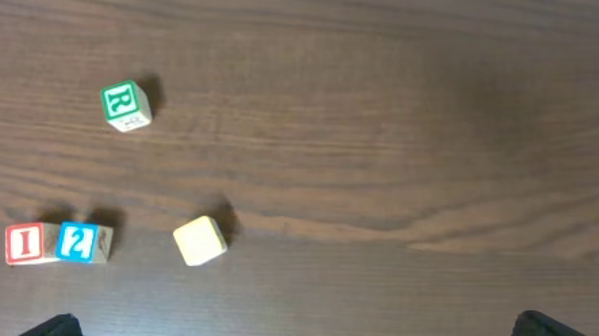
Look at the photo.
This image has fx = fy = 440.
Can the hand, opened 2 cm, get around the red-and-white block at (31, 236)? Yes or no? no
